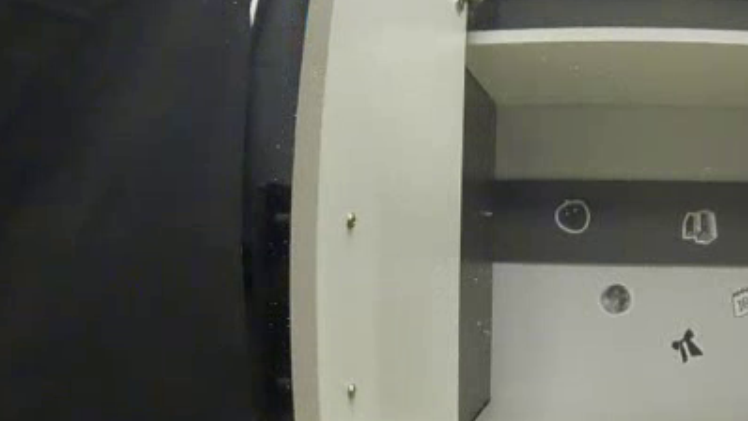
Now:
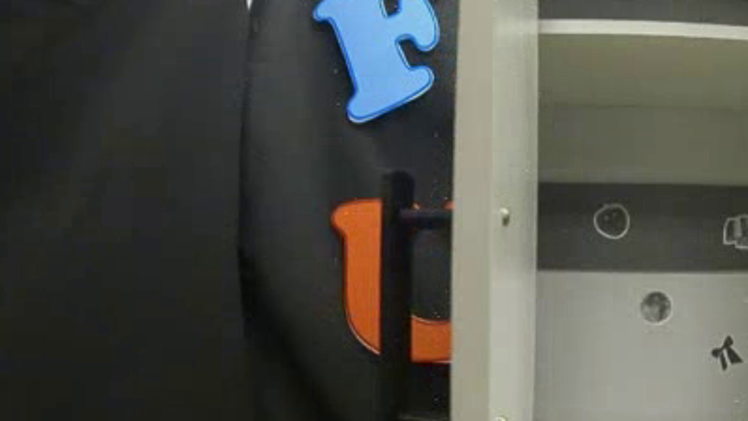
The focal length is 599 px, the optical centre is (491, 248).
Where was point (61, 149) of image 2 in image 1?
[73, 155]
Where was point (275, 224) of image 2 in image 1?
[275, 221]
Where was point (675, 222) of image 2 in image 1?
[636, 217]
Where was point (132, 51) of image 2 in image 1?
[138, 63]
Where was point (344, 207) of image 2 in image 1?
hidden
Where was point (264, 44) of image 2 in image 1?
[266, 51]
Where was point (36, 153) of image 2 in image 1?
[51, 159]
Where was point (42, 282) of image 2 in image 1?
[57, 275]
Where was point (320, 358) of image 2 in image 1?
hidden
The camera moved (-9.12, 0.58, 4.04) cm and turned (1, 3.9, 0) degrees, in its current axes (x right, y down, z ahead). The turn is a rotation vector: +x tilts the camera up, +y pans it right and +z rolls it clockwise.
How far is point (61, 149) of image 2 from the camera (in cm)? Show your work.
In image 1: (73, 155)
Lens distortion: too large to triangulate
Depth by eye ≈ 64.3 cm
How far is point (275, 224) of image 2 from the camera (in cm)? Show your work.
In image 1: (275, 221)
Lens distortion: too large to triangulate
Depth by eye ≈ 102.0 cm
